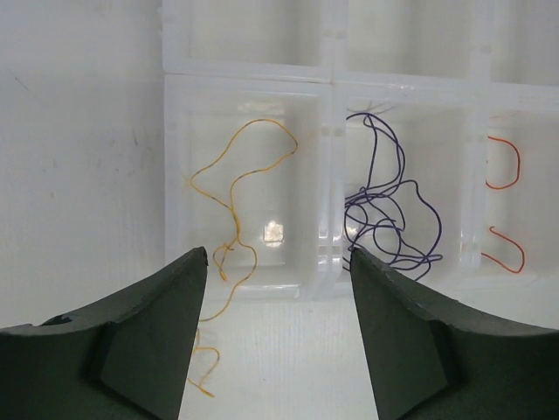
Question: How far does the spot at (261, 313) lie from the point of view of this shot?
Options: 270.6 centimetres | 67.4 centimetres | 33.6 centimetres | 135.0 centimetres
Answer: 33.6 centimetres

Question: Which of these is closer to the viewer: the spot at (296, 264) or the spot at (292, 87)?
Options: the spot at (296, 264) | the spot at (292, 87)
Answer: the spot at (292, 87)

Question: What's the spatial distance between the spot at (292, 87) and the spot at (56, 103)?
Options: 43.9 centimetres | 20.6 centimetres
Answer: 20.6 centimetres

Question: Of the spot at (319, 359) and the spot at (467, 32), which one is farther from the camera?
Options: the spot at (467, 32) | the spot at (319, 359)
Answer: the spot at (319, 359)

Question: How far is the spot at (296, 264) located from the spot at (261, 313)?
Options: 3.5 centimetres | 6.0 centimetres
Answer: 6.0 centimetres

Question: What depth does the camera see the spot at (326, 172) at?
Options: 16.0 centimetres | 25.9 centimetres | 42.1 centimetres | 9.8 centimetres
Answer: 25.9 centimetres

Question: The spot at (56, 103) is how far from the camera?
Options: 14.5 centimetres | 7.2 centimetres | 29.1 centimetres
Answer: 29.1 centimetres

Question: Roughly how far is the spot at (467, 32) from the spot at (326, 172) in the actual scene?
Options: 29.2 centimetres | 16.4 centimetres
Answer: 16.4 centimetres

